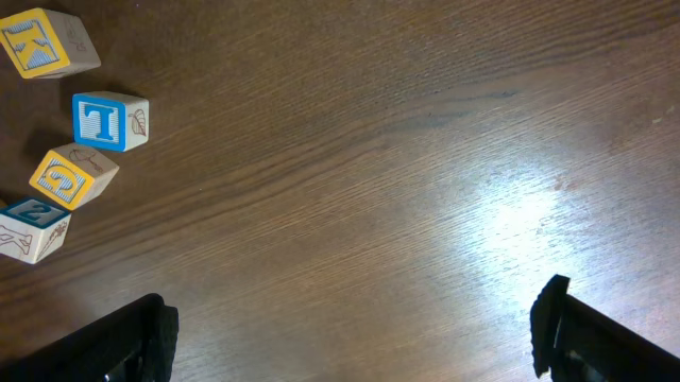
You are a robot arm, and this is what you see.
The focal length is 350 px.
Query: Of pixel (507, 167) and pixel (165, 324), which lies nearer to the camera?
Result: Pixel (165, 324)
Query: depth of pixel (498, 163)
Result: About 26.3cm
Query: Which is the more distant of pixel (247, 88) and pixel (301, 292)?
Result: Pixel (301, 292)
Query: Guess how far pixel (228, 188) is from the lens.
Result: About 25.8cm
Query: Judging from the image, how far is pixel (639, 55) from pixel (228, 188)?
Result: About 31.1cm
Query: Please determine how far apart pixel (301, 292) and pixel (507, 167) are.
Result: About 19.4cm
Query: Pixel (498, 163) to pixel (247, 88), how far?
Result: About 19.4cm
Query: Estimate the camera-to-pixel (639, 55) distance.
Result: About 24.3cm
